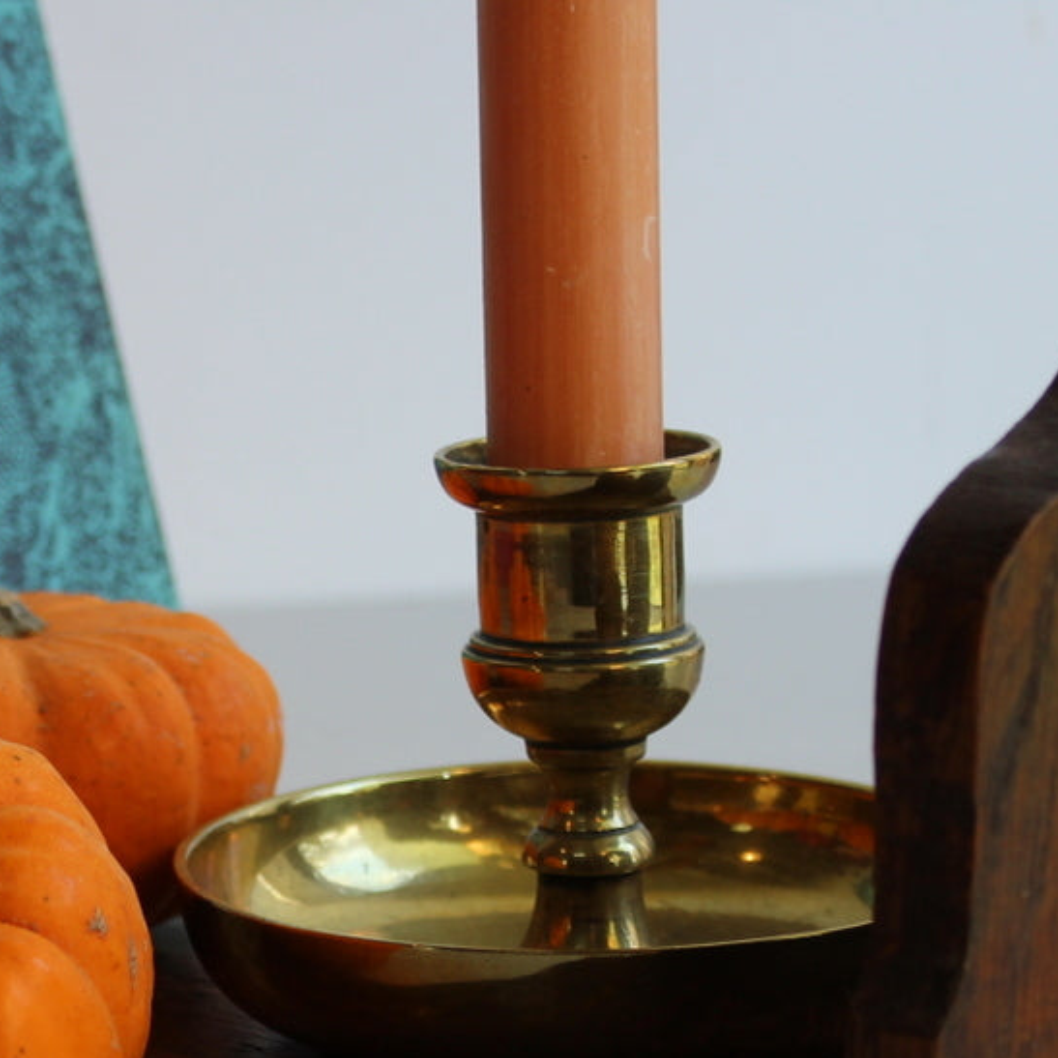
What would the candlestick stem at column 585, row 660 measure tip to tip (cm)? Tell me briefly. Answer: I'd say 6.8 cm.
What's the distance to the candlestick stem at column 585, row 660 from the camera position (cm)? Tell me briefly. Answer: 67.5 cm.
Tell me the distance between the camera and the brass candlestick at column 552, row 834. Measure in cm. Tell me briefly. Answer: Close to 70.7 cm.
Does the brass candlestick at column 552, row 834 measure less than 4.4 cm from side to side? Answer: No
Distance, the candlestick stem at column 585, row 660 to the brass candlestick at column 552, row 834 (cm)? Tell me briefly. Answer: Just about 4.0 cm.
